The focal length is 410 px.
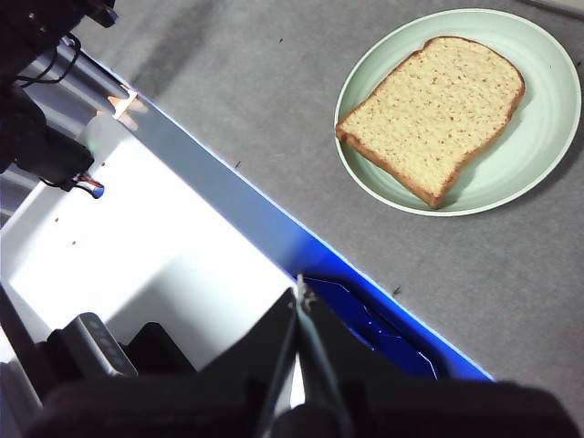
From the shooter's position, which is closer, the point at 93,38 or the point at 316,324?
the point at 316,324

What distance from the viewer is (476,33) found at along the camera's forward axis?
1.238ft

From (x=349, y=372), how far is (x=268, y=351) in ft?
0.060

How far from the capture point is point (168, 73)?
53.3 centimetres

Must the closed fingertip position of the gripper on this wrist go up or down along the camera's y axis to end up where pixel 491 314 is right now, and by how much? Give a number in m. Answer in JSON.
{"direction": "down", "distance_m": 0.049}

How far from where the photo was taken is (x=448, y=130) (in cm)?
34.9

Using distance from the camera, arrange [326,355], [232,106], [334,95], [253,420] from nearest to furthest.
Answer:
1. [253,420]
2. [326,355]
3. [334,95]
4. [232,106]

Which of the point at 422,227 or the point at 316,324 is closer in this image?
the point at 316,324

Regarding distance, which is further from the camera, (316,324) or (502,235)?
(502,235)

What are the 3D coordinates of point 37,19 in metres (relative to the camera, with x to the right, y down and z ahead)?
(-0.234, -0.178, 0.367)

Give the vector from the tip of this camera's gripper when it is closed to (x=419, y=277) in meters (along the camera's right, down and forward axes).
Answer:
(0.101, 0.025, 0.214)

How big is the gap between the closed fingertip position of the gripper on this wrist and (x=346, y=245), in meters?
0.250

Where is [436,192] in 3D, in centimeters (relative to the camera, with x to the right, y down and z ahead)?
(11.1, -2.0, 33.5)

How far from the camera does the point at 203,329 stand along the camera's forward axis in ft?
1.330

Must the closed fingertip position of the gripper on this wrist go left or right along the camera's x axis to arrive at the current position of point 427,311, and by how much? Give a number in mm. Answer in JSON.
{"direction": "right", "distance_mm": 105}

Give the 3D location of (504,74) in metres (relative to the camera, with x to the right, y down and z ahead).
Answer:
(0.173, -0.122, 0.350)

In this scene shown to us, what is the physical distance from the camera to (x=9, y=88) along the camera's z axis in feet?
1.300

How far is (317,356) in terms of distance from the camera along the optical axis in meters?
0.092

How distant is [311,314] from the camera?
4.25 inches

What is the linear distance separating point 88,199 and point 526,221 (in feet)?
1.573

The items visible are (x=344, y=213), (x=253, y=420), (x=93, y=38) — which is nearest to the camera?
(x=253, y=420)

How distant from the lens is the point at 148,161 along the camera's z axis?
498mm

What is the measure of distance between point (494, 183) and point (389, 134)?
0.097m

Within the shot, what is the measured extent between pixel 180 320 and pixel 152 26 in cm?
40.7

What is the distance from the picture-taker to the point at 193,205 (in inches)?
17.90

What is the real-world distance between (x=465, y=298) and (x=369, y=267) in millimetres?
82

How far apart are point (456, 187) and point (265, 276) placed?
19.3cm
